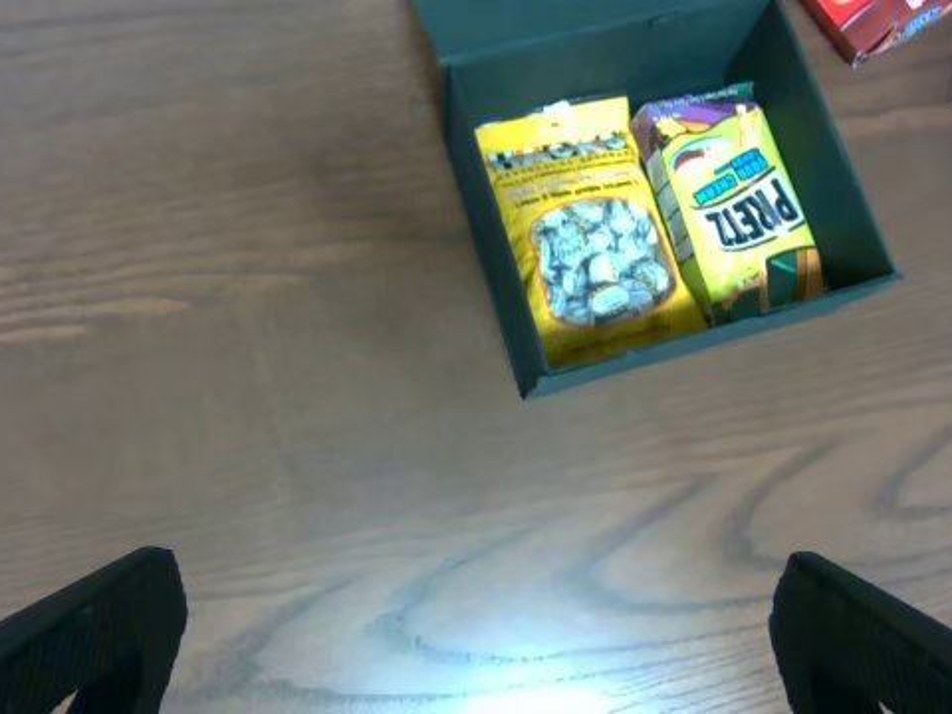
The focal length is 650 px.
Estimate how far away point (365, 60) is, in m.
0.433
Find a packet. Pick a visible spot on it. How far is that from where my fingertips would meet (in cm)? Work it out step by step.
Where the fingertips would meet: at (466, 586), depth ~ 9.5 cm
Packet: at (730, 209), depth ~ 38.2 cm
Ahead = object depth - fingertip depth = 38.2 - 9.5 = 28.7 cm
Right of the fingertips ~ 15.4 cm
Down from the fingertips ~ -12.2 cm
Straight-line distance = sqrt(ahead**2 + right**2 + down**2) = sqrt(28.7**2 + 15.4**2 + (-12.2)**2) = 34.8 cm
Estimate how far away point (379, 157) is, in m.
0.420
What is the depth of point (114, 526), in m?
0.374
